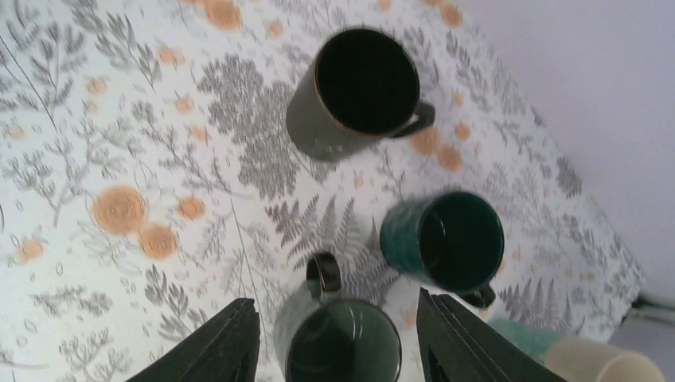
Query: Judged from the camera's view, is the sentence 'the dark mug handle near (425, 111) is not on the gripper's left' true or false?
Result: true
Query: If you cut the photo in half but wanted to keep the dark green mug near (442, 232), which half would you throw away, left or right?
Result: left
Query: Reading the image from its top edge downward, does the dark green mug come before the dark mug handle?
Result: no
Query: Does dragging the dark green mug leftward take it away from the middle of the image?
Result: no
